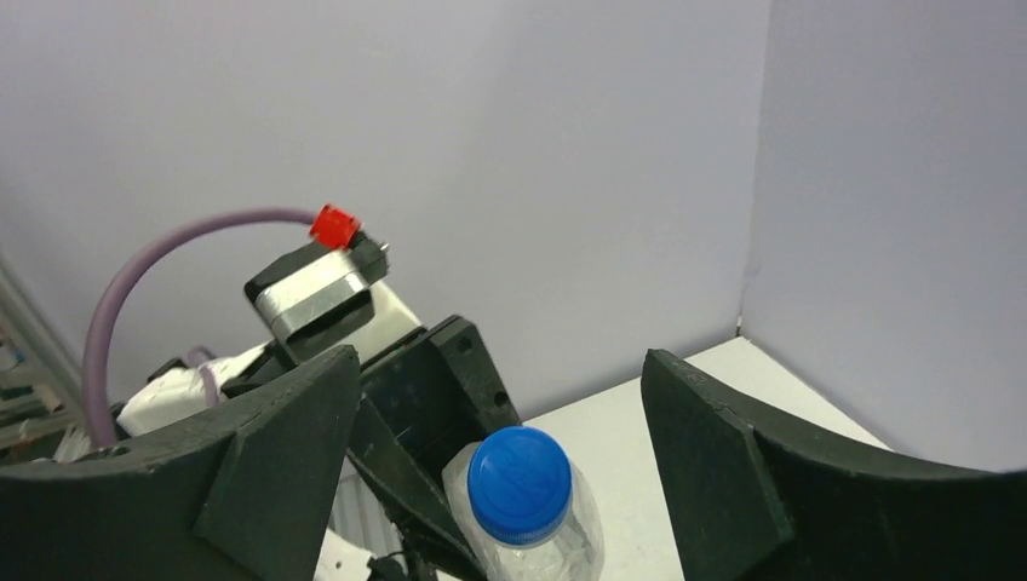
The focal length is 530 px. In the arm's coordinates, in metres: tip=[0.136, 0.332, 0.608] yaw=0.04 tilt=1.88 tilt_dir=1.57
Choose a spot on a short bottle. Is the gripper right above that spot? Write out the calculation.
Short bottle: at (522, 502)
Where the gripper would land: (535, 556)
Gap right in the picture ≈ 0.003 m
Gap up in the picture ≈ -0.026 m, ignoring height (the point only appears above the landing spot because of the viewpoint)
Picture right, in the arm's axes = (cos(yaw), sin(yaw)) = (cos(0.04), sin(0.04)) = (0.999, 0.040)
Picture up, in the arm's axes = (-sin(yaw), cos(yaw)) = (-0.040, 0.999)
Move = gap right × picture right + gap up × picture up = 0.003 × (0.999, 0.040) + (-0.026) × (-0.040, 0.999) = (0.004, -0.026) m
New position = tip + move = (0.136, 0.332) + (0.004, -0.026) = (0.140, 0.306) m
Distance to move = √(0.004² + (-0.026)²) = 0.026 m
Lined up (within 0.02 m)? 0.026 ≥ 0.02, so no
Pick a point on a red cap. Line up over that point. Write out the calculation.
Red cap: at (333, 229)
Where the gripper would land: (535, 556)
Gap right in the picture ≈ -0.077 m
Gap up in the picture ≈ 0.100 m
Picture right, in the arm's axes = (cos(yaw), sin(yaw)) = (cos(0.04), sin(0.04)) = (0.999, 0.040)
Picture up, in the arm's axes = (-sin(yaw), cos(yaw)) = (-0.040, 0.999)
Move = gap right × picture right + gap up × picture up = -0.077 × (0.999, 0.040) + 0.100 × (-0.040, 0.999) = (-0.081, 0.097) m
New position = tip + move = (0.136, 0.332) + (-0.081, 0.097) = (0.055, 0.429) m
Distance to move = √((-0.081)² + 0.097²) = 0.126 m
Lined up already (within 0.02 m)? 0.126 ≥ 0.02, so no
